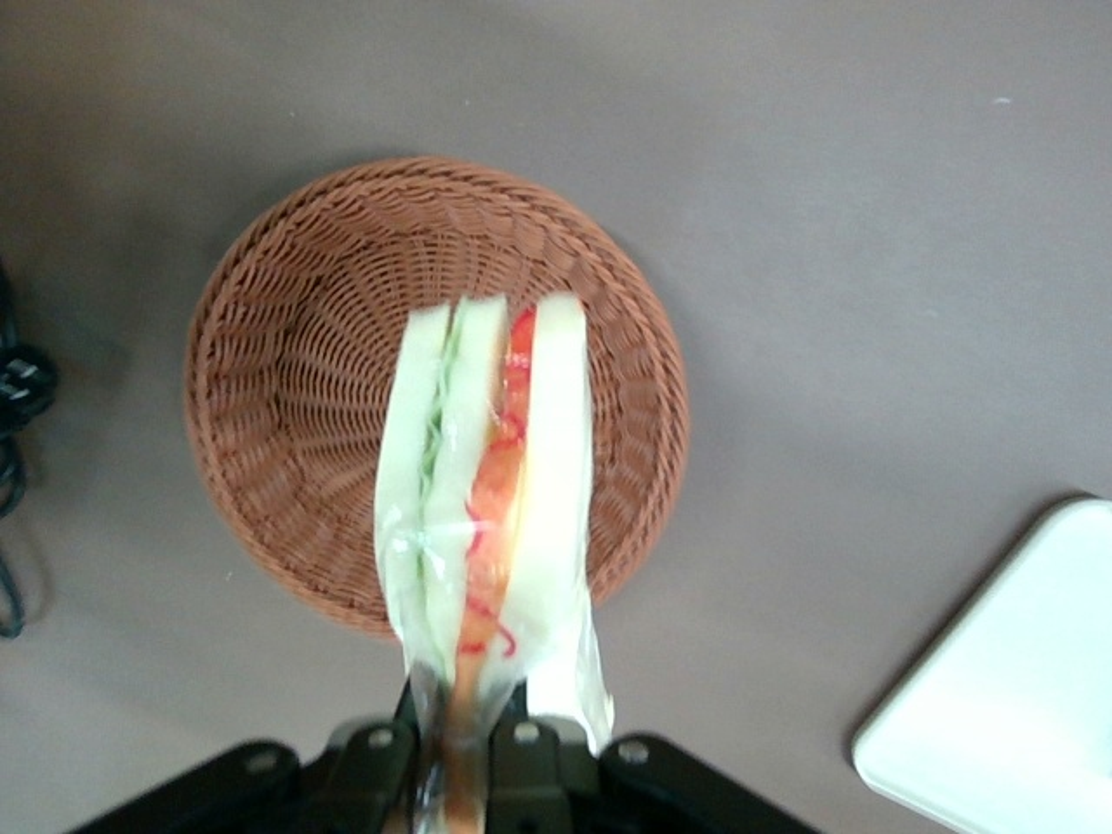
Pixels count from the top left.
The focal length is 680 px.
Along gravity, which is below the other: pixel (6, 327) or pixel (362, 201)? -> Pixel (6, 327)
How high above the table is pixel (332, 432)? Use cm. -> 1.6 centimetres
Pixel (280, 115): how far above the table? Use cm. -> 0.0 centimetres
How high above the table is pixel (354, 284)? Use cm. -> 1.5 centimetres
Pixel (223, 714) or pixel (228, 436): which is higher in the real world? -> Pixel (228, 436)
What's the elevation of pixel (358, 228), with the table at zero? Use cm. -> 3.0 centimetres
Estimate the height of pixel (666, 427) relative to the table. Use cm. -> 6.0 centimetres
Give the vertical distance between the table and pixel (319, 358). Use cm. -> 1.6 centimetres
